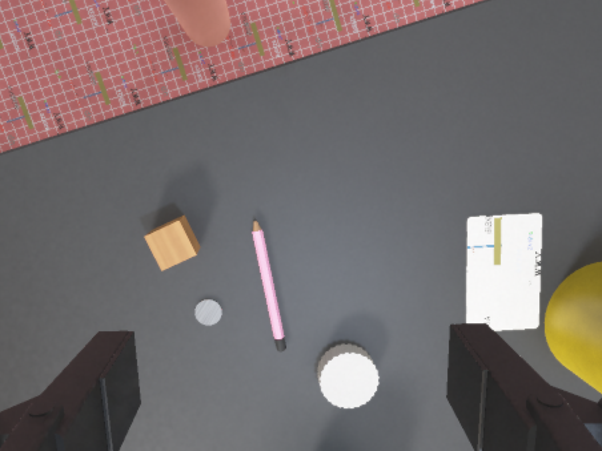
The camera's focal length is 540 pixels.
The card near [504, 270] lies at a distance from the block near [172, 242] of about 9 in.
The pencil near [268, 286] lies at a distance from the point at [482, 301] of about 6 in.
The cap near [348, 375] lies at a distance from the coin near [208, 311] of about 4 in.
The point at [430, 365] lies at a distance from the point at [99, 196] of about 11 in.
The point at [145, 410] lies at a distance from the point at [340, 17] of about 35 in.
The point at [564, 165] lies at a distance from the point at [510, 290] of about 4 in.
